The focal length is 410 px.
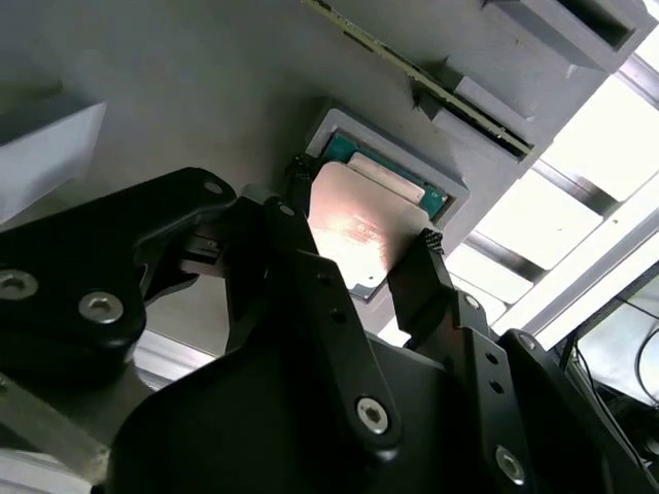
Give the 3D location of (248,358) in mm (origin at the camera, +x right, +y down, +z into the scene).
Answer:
(-14, 20, 73)

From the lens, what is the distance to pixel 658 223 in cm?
16.9

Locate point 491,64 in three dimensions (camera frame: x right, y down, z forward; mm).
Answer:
(53, -59, 131)

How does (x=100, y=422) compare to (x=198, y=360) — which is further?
(x=198, y=360)

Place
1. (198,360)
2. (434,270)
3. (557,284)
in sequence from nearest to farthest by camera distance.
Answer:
(434,270) → (557,284) → (198,360)

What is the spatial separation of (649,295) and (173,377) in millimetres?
1264

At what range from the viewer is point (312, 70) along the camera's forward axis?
134 millimetres

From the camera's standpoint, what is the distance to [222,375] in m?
0.067

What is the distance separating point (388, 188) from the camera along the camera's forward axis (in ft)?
0.461

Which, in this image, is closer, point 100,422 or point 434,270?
point 100,422

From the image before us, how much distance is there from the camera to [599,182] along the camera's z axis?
0.160m

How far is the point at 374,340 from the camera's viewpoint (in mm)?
88

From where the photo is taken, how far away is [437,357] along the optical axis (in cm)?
10.3

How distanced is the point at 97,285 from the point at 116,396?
18mm

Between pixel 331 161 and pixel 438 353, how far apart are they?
70 millimetres

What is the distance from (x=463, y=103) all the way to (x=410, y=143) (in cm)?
3.1

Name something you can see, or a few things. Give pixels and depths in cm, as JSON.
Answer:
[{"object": "cpu", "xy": [355, 237], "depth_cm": 14.5}]

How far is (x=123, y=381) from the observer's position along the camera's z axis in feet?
0.212
